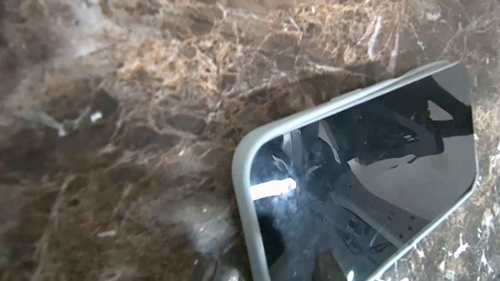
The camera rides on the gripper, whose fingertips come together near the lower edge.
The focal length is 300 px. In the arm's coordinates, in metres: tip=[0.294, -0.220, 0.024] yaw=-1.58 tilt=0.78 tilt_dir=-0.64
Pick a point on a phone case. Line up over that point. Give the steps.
Phone case: pixel (240, 186)
Where the gripper would land: (255, 268)
Offset right in the picture ≈ -0.006 m
Offset up in the picture ≈ 0.025 m
Picture right, in the arm's axes = (cos(yaw), sin(yaw)) = (cos(-1.58), sin(-1.58)) = (-0.009, -1.000)
Picture up, in the arm's axes = (-sin(yaw), cos(yaw)) = (1.000, -0.009)
Move = offset right × picture right + offset up × picture up = -0.006 × (-0.009, -1.000) + 0.025 × (1.000, -0.009) = (0.025, 0.006) m
Goal = tip + move = (0.294, -0.220) + (0.025, 0.006) = (0.319, -0.214) m
Distance to move = √(0.025² + 0.006²) = 0.026 m
Already lined up (within 0.02 m)? 0.026 ≥ 0.02, so no
